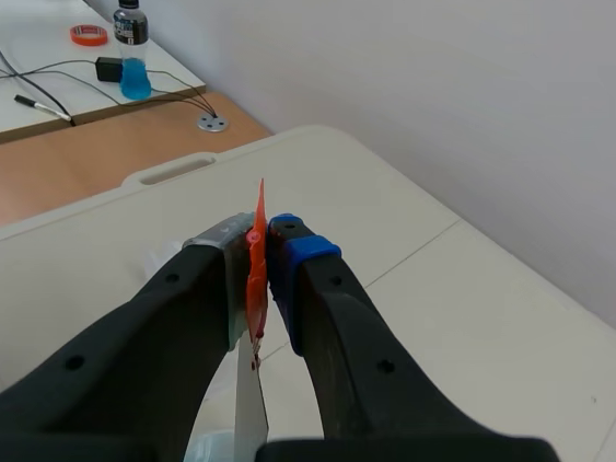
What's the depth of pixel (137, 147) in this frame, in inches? The depth is 35.5 inches.
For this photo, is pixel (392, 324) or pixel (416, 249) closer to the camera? Should be pixel (392, 324).
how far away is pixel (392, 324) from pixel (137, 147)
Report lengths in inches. Somewhere around 27.3 inches.
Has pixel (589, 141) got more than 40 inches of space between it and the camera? no
